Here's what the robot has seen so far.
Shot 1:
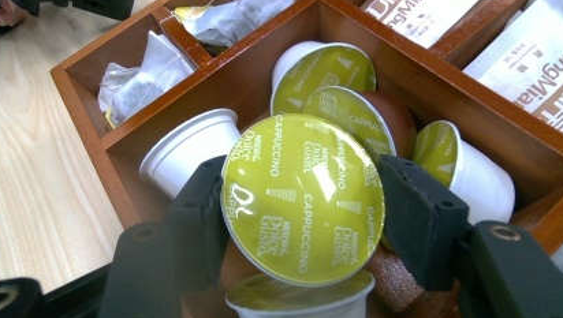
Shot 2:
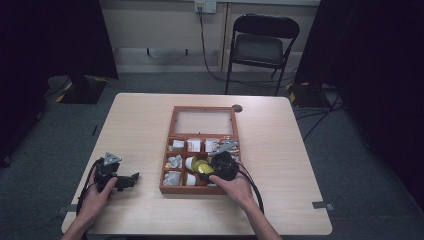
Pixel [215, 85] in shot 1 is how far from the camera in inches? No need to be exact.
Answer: 6
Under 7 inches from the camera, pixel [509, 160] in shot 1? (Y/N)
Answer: Y.
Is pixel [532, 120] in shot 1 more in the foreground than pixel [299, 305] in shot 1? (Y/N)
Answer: N.
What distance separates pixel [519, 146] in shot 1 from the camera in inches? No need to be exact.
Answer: 4
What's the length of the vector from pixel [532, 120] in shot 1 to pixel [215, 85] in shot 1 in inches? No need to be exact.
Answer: 5
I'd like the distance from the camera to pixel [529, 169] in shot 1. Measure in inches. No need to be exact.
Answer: 4
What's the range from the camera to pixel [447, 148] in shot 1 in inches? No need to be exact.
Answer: 4
